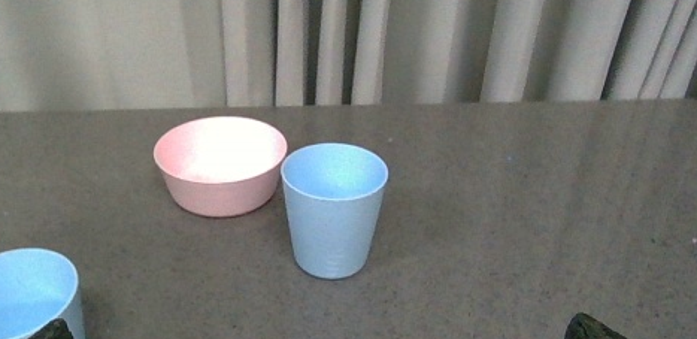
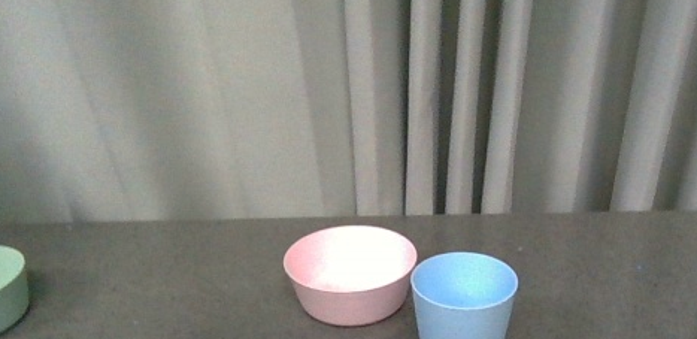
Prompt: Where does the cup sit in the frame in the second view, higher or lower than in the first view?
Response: Lower.

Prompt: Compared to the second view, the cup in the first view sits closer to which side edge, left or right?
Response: Left.

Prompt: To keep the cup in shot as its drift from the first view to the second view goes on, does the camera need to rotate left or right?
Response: Right.

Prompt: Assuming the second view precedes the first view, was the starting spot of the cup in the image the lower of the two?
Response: Yes.

